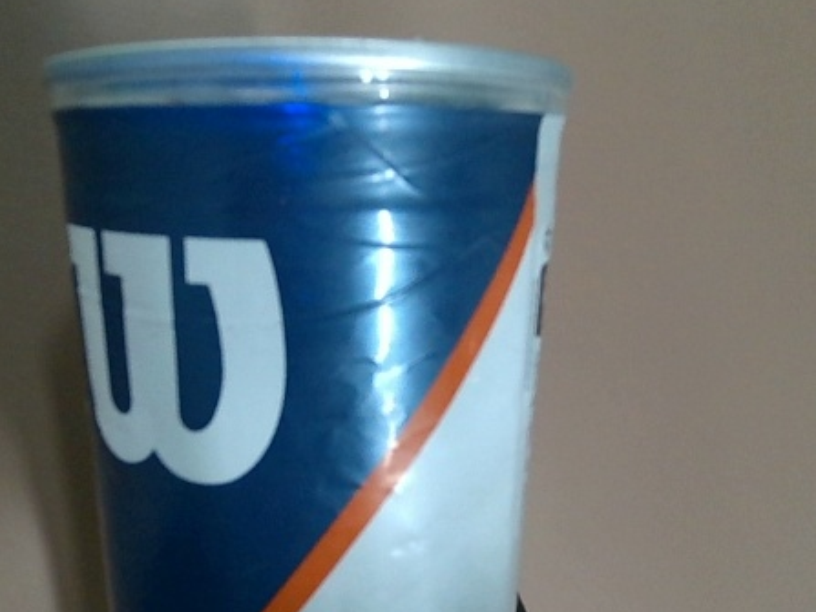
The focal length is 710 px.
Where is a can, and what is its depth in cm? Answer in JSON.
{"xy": [313, 377], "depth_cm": 8.9}
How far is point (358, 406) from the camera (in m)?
0.091
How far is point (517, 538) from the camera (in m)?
0.115
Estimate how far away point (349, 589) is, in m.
0.096
